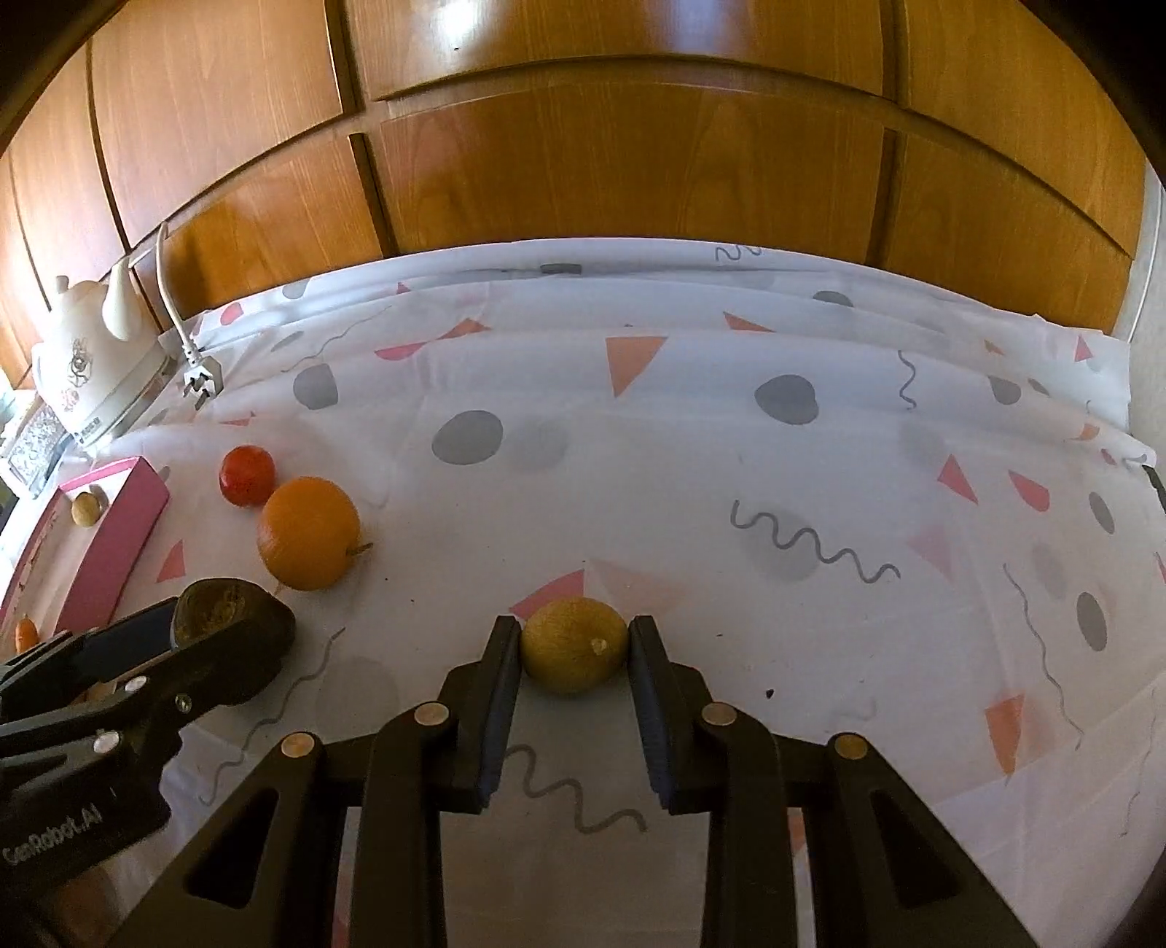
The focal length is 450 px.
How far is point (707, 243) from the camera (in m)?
0.256
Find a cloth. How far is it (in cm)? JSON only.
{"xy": [872, 498], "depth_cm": 14.6}
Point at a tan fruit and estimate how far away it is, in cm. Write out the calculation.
Location: (573, 643)
Endpoints: (536, 681), (610, 607)
Size in the image = sqrt((610 - 536)^2 + (681 - 607)^2) = 105 px
True size: about 2.7 cm
Depth = focal length * true size / size in the image = 450 * 2.7 / 105 = 11.6 cm
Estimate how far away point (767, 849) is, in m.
0.044
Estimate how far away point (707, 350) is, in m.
0.174
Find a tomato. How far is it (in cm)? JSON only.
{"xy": [248, 469], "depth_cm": 16.1}
